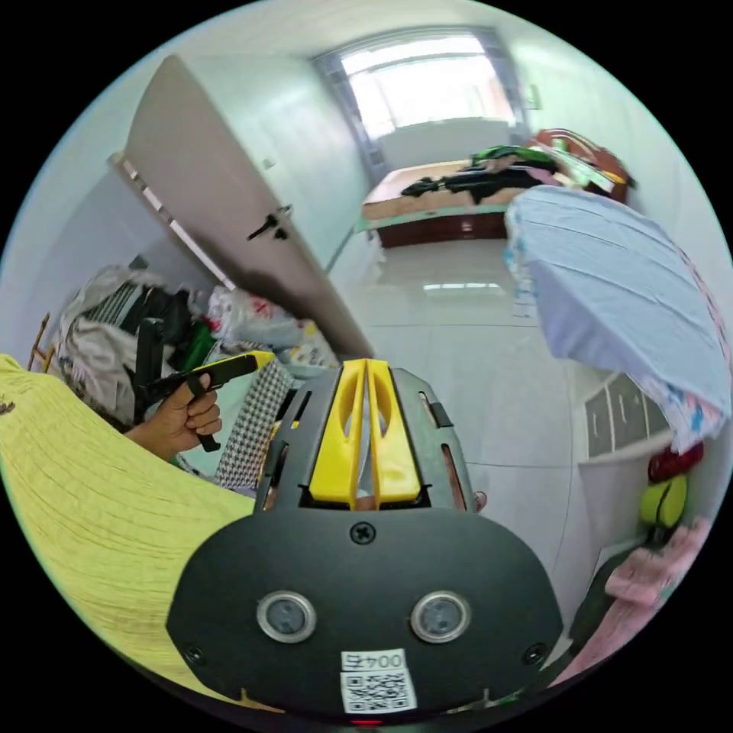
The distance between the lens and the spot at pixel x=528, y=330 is 119.0 centimetres.
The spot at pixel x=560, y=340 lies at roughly 40.6 centimetres from the camera.
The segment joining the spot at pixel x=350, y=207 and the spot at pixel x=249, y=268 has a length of 208.6 centimetres.
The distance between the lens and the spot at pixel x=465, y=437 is 109.8 centimetres.
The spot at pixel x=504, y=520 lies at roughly 80.7 centimetres from the camera.
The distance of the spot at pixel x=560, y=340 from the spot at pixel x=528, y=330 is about 100.5 centimetres.
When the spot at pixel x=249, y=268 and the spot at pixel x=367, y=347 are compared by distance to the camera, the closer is the spot at pixel x=249, y=268.
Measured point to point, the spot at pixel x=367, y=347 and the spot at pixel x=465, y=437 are 84.5 centimetres apart.
